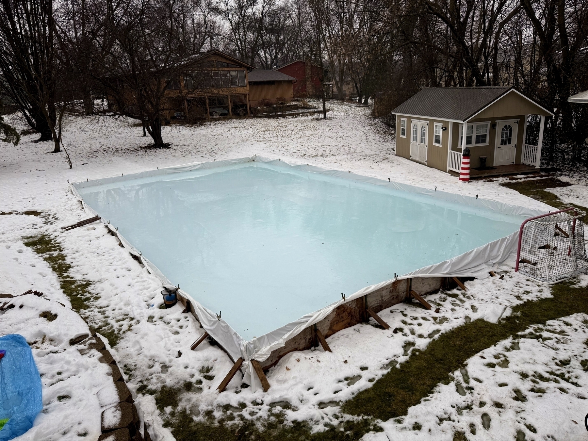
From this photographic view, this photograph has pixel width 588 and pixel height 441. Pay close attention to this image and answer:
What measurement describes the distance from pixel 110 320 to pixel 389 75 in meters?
20.5

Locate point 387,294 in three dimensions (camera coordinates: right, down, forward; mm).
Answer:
(1494, 1177, 6641)

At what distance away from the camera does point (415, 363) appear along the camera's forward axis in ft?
17.7

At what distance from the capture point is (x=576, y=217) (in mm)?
7699

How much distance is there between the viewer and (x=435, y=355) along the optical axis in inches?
217

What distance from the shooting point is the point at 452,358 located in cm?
545

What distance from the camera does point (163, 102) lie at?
21.4 metres

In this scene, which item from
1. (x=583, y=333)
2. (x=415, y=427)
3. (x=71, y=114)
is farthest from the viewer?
(x=71, y=114)

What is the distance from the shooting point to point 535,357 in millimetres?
5355

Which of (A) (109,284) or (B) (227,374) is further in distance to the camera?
(A) (109,284)

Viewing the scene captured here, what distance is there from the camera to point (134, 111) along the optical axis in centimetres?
2177

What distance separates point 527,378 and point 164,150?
19677 mm

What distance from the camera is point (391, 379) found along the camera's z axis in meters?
5.11

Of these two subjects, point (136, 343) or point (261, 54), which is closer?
point (136, 343)

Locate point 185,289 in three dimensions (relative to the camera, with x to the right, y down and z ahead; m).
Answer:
(-2.05, 1.32, 7.91)

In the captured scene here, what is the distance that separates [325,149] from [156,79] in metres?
8.69

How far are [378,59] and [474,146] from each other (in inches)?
239

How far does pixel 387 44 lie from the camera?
57.5 feet

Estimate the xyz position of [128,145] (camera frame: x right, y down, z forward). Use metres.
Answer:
(-9.19, -4.18, 23.17)

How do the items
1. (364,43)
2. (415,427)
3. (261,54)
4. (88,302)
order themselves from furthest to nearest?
(261,54) > (364,43) > (88,302) > (415,427)

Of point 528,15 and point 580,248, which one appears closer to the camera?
point 580,248

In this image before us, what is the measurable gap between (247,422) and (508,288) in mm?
5045

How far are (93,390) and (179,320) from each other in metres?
1.88
